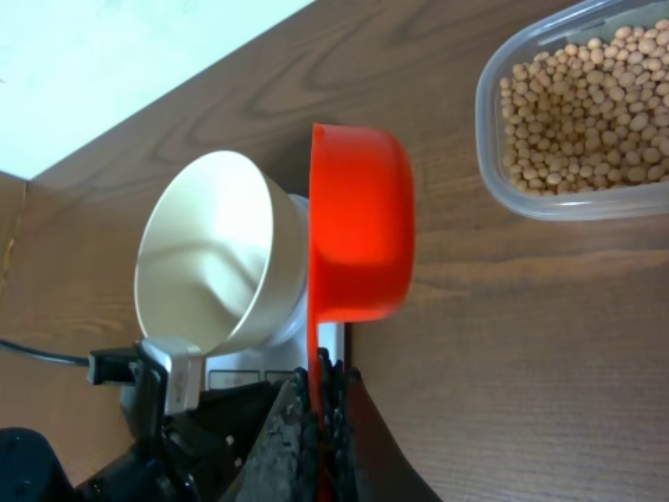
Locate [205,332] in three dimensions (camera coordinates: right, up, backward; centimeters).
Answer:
(-11.1, -7.0, -38.4)

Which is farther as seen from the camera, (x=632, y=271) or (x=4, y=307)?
(x=4, y=307)

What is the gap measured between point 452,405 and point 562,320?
89 mm

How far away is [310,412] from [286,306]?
254 millimetres

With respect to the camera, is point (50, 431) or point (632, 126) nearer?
point (632, 126)

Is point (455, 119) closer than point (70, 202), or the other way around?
point (455, 119)

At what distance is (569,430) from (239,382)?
0.26 metres

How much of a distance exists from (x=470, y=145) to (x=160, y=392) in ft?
0.91

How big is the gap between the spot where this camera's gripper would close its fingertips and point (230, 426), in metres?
0.25

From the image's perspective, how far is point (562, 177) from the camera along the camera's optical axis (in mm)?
247

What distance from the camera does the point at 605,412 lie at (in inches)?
10.15

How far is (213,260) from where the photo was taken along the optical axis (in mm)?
421

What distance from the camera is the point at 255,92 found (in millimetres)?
524

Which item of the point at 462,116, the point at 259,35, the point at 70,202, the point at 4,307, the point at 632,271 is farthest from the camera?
the point at 4,307

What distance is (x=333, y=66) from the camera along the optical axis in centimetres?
45.4

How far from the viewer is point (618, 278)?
0.27 metres

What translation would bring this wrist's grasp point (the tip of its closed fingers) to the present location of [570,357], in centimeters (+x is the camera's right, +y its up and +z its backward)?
(14.5, -2.9, -17.9)

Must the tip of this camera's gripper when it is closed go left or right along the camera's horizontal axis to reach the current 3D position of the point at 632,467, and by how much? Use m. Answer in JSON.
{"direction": "right", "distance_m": 0.162}

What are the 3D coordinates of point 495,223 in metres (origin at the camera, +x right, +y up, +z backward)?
(0.111, 0.019, -0.320)

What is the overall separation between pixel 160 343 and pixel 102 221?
482 mm

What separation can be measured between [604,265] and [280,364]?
0.24 metres

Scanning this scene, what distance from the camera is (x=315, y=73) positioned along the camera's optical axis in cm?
46.9

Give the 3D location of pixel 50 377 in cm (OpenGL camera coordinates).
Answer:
(-43.1, -19.2, -66.1)

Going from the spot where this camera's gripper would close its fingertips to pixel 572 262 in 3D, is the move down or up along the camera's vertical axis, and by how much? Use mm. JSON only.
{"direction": "up", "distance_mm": 27}

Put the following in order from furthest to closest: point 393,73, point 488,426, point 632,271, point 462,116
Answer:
point 393,73 > point 462,116 > point 488,426 > point 632,271

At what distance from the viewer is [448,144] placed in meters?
0.36

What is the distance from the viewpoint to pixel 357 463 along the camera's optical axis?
0.06 meters
